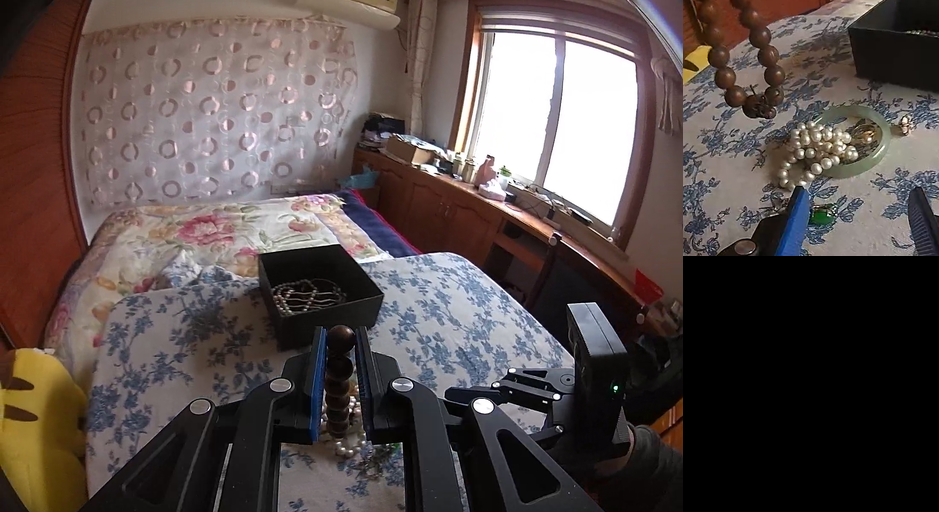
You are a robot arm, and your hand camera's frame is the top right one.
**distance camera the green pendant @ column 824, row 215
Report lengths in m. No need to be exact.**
Roughly 0.17 meters from the viewpoint.

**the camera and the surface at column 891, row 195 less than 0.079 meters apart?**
No

